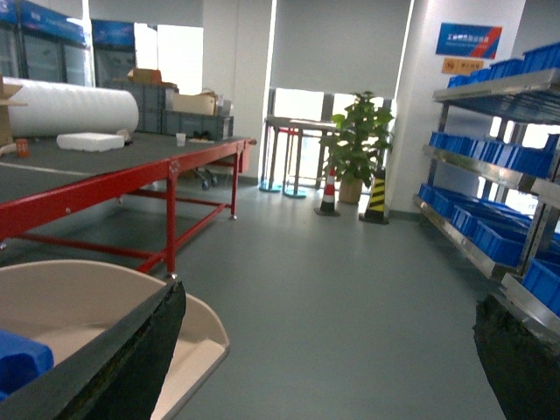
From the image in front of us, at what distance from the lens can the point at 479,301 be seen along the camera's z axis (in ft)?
0.31

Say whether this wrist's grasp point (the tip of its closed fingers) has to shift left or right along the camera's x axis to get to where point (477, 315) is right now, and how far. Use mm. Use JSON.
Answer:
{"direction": "right", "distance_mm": 43}

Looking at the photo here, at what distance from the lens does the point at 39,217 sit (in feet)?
3.82

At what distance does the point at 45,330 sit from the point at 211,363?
13.4cm

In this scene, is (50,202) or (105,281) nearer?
(105,281)

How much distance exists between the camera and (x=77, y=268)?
0.29 m

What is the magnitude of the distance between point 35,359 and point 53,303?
0.09 metres

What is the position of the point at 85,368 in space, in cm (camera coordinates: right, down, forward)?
(-3.9, 2.9, 6.7)

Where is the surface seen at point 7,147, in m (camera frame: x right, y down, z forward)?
(-1.408, -0.347, 1.759)

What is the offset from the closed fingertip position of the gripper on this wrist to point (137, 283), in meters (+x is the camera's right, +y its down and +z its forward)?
(-0.136, 0.035, 0.198)

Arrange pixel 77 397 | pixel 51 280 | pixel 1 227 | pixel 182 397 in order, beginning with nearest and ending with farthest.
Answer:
1. pixel 77 397
2. pixel 182 397
3. pixel 51 280
4. pixel 1 227

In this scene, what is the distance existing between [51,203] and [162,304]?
137.1 centimetres

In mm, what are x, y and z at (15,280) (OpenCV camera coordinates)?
(-211, 50, 271)

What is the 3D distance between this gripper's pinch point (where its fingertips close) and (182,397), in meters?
0.19

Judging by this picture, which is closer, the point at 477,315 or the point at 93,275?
the point at 477,315

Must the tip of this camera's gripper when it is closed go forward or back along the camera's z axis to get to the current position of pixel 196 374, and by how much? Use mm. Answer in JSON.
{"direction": "forward", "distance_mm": 152}

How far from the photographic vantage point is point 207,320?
28.8 cm

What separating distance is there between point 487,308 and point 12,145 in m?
2.29

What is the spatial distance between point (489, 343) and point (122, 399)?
0.09 metres

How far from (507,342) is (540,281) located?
2143mm

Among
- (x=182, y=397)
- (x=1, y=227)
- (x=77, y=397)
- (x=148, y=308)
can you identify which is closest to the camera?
(x=77, y=397)

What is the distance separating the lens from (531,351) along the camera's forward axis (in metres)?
0.07

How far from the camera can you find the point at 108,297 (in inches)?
11.64

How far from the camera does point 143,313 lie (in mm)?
83

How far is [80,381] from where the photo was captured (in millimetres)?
64

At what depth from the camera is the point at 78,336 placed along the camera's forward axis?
27.6cm

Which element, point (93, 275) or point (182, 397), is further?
point (93, 275)
